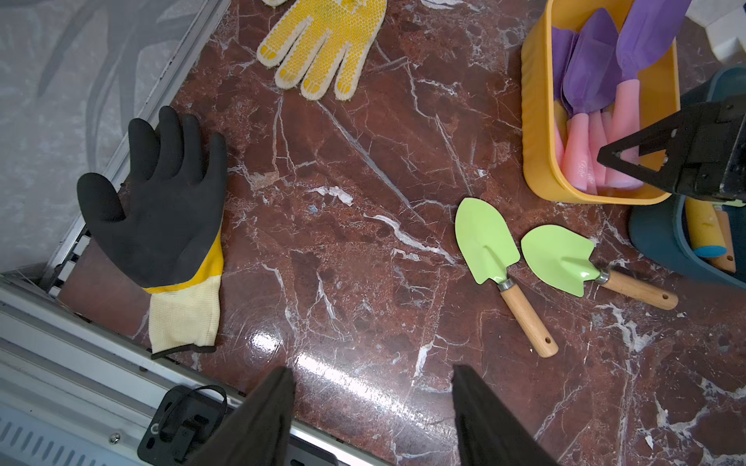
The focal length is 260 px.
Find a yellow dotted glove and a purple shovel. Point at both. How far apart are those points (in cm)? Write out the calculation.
Yellow dotted glove: at (335, 28), depth ≈ 32.7 cm
Purple shovel: at (654, 21), depth ≈ 26.1 cm
Gap in the image plane ≈ 33.0 cm
Depth gap = 32.7 - 26.1 = 6.6 cm
Straight-line distance = √(gap in the image plane² + depth gap²) = √(33.0² + 6.6²) = 33.7 cm
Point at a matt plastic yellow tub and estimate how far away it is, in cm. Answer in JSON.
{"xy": [568, 16], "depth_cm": 33.5}
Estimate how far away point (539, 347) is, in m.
0.296
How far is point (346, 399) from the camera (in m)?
0.300
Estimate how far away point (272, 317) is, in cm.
29.8
